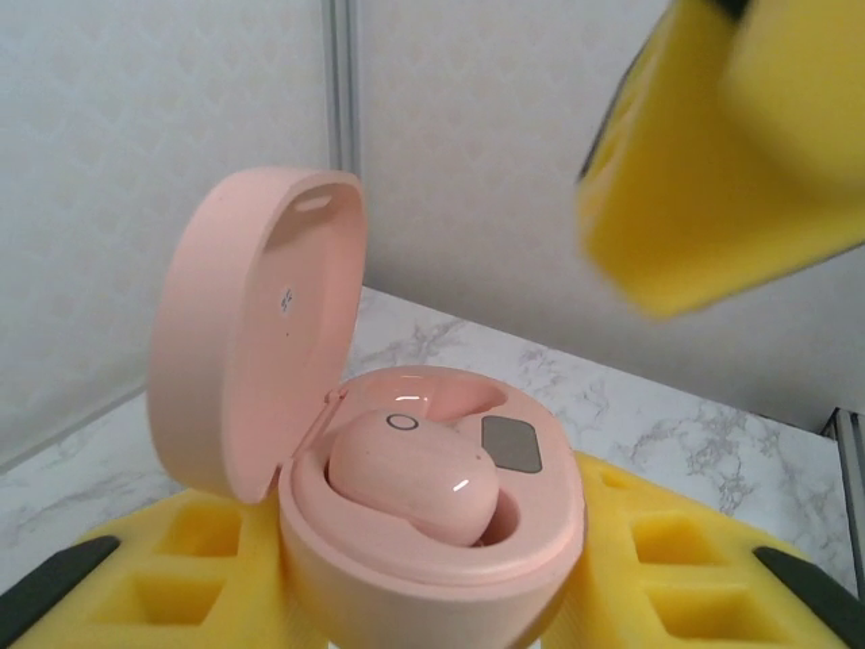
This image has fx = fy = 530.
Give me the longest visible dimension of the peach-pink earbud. 2 centimeters
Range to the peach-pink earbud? 6 centimeters
